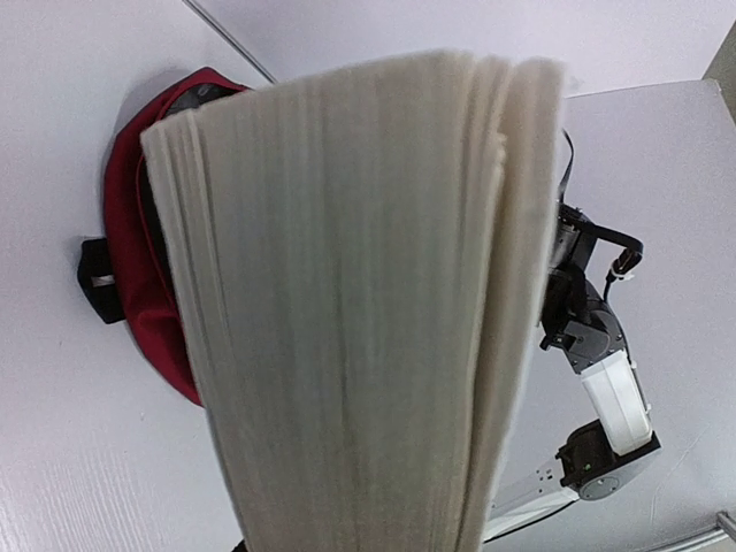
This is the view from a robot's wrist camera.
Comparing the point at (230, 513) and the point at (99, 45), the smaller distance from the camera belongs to the point at (99, 45).
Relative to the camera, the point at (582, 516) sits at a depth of 61cm.
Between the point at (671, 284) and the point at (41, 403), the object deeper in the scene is the point at (671, 284).
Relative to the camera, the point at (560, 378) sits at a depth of 69cm.
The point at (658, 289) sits 64cm from the camera.
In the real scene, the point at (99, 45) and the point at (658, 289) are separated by 94cm, point to point.
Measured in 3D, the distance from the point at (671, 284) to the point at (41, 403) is 94cm.
